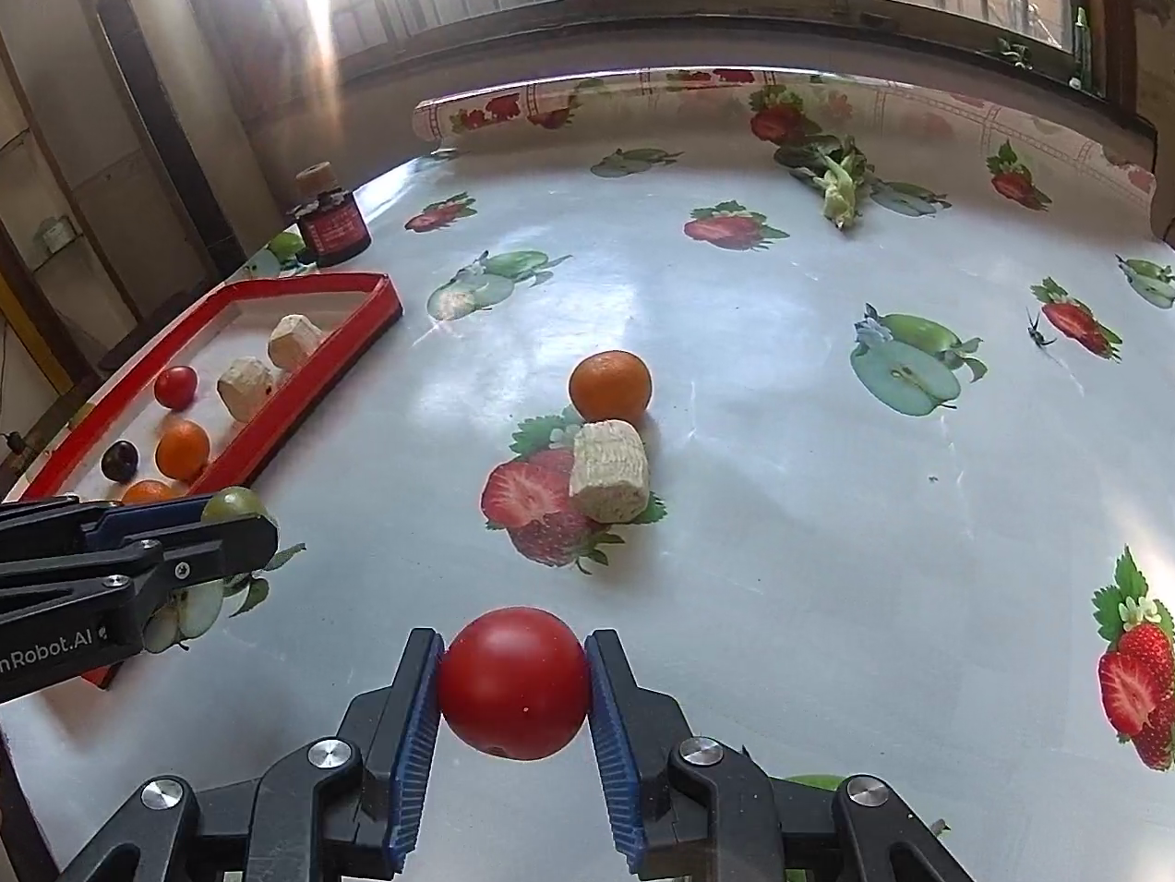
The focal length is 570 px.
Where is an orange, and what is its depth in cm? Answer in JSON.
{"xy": [610, 381], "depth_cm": 22.6}
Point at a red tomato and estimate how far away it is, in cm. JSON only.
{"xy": [512, 678], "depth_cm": 10.2}
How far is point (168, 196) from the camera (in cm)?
158.7
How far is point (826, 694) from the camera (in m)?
0.150
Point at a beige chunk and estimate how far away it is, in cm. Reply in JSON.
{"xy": [610, 474], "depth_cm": 19.5}
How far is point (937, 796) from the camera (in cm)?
11.6
